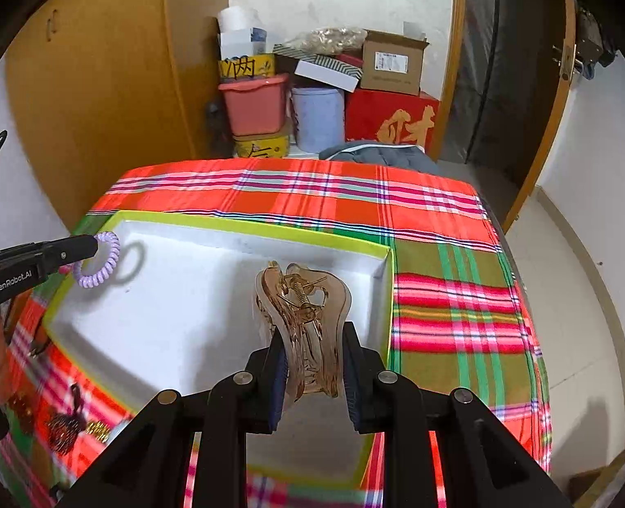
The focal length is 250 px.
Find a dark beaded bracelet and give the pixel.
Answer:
(67, 428)

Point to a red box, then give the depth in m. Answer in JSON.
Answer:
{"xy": [391, 119], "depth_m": 0.887}

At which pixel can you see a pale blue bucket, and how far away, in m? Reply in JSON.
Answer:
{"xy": [318, 119], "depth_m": 0.820}

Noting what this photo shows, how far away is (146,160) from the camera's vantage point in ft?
1.938

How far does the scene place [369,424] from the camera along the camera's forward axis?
5.8cm

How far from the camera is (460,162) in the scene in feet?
4.743

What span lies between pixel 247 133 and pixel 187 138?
0.923 feet

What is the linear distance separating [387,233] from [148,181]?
34.4 cm

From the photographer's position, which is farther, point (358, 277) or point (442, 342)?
point (358, 277)

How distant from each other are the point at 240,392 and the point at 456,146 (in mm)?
1798

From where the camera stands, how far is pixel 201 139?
0.647 meters

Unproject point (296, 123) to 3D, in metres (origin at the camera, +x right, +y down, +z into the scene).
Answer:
(-0.060, -0.495, 0.862)

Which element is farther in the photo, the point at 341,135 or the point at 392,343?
the point at 341,135

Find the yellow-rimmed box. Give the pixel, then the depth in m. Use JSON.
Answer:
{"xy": [390, 279], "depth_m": 0.156}

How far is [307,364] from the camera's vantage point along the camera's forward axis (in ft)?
0.331

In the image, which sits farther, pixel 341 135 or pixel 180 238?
pixel 341 135

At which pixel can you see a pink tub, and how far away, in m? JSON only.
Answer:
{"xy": [255, 102], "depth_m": 0.715}

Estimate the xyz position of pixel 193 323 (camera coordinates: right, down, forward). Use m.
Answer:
(-0.088, 0.050, 0.166)

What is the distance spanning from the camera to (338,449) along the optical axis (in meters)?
0.112

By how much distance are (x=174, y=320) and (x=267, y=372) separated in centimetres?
12.9

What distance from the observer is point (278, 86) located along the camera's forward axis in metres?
0.705

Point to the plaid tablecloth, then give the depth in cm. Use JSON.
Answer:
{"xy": [456, 287], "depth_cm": 18.5}

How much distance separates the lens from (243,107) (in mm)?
723
